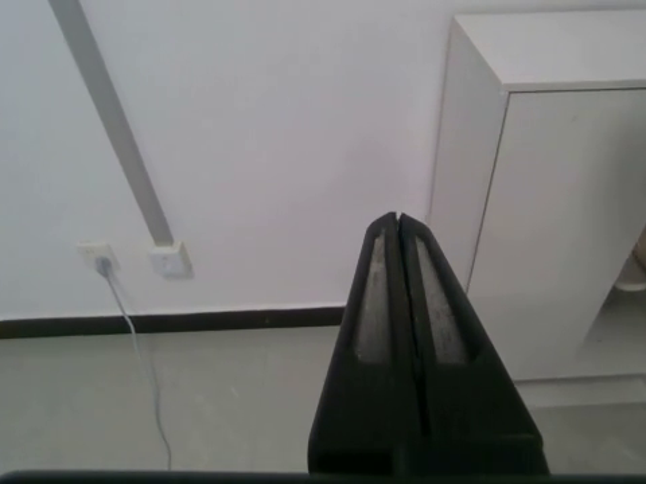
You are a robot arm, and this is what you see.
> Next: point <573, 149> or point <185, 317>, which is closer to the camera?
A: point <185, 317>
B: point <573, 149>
B
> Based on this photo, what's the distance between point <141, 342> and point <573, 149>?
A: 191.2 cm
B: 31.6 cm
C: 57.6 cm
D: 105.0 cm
D
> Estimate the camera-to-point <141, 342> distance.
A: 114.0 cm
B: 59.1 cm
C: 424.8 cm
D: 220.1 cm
A
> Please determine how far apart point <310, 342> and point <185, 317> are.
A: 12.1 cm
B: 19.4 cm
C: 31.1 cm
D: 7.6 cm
C
